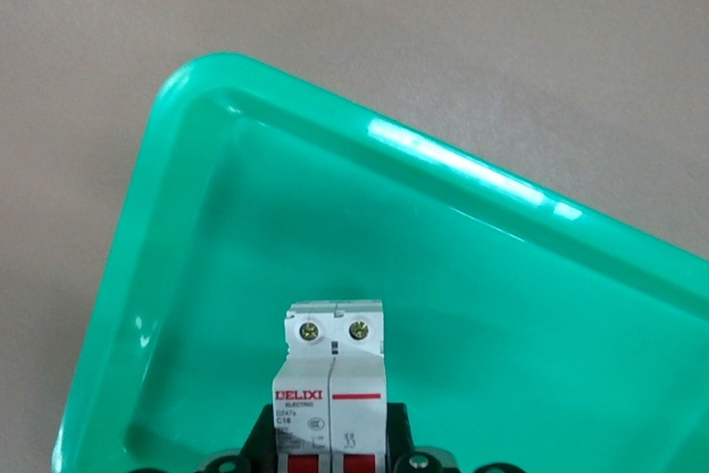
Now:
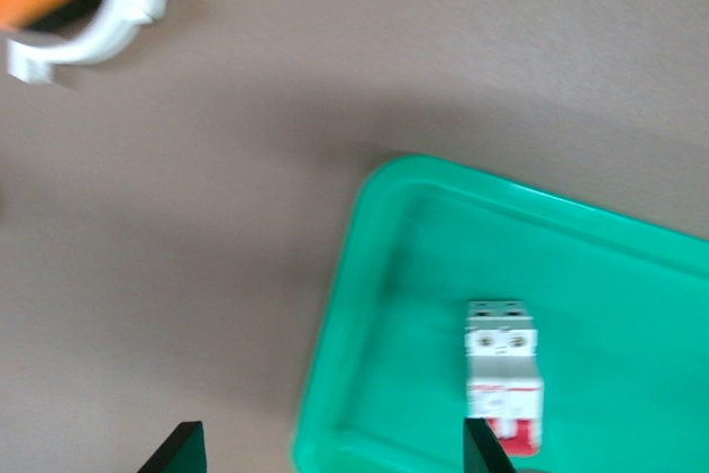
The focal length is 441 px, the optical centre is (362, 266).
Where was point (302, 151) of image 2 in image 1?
[103, 53]
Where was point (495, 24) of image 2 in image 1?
out of view
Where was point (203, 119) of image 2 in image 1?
out of view
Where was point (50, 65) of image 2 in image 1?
out of view
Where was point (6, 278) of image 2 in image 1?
out of view
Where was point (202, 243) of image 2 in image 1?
out of view
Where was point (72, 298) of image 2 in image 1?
out of view
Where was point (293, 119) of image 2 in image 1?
[94, 10]
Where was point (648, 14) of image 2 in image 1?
out of view
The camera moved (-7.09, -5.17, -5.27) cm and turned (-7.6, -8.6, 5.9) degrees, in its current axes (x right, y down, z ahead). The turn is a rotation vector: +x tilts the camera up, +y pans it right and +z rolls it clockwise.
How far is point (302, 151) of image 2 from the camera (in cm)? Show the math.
Match in image 1: (103, 53)
Lens distortion: small
Without the rotation = (103, 53) rotated by (7.6, 8.6, -5.9) degrees = (149, 21)
Shift in x = 149 − 302 = -153 px
Pixels from centre = 149 − 362 = -213 px
Depth = (focal length × move right − pixels from centre × move ahead) ÷ shift = (441 × (-7.09) − (-213) × (-5.27)) ÷ (-153) = (-3126.69 − 1122.51) ÷ (-153) = -4249.2 ÷ (-153) = 27.8 cm
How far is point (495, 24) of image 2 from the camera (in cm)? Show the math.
Match in image 1: out of view, so can't triangulate
Depth by eye ≈ 22.7 cm
